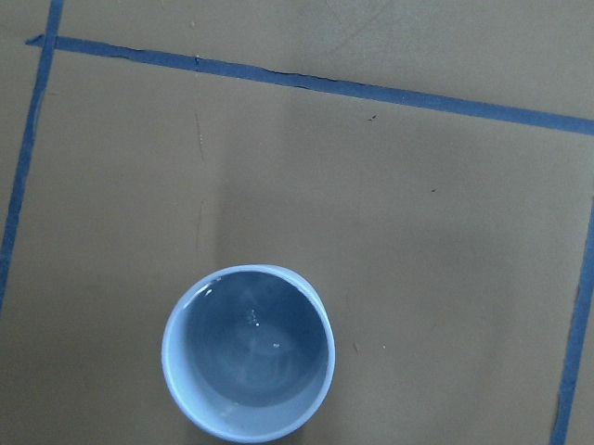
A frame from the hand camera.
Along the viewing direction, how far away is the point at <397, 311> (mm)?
291 millimeters
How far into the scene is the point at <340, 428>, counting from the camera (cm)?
29.2 centimeters
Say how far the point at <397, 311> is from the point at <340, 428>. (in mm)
89 millimeters
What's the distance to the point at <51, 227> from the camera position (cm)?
30.7 centimeters
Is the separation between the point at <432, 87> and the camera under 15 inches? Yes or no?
yes
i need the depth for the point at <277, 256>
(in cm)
29.6 centimeters
